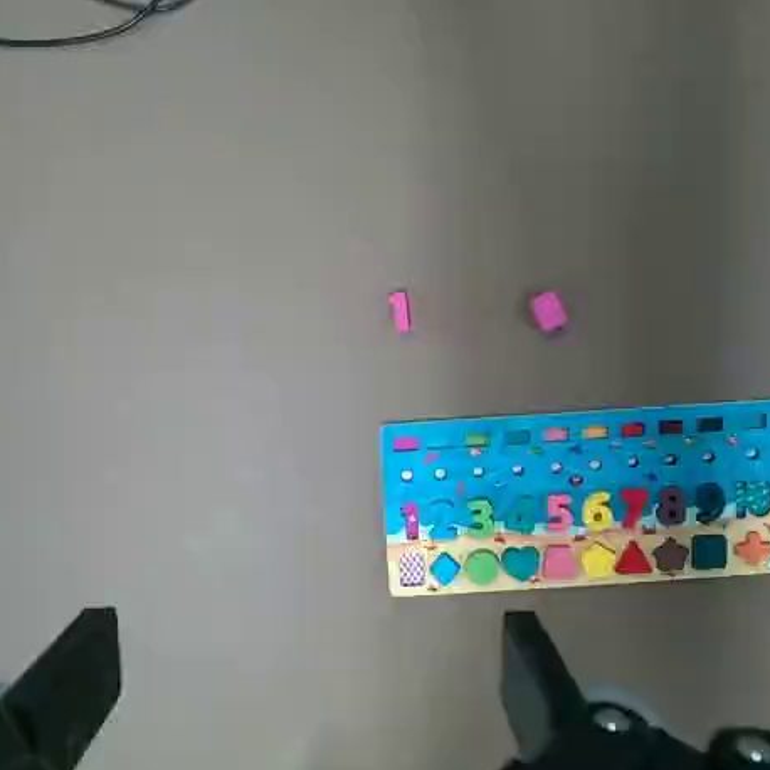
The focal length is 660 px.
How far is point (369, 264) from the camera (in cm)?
62.9
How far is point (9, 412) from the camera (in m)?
0.653
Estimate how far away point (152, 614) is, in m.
0.678
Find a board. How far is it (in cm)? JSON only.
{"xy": [569, 500], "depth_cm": 65.0}
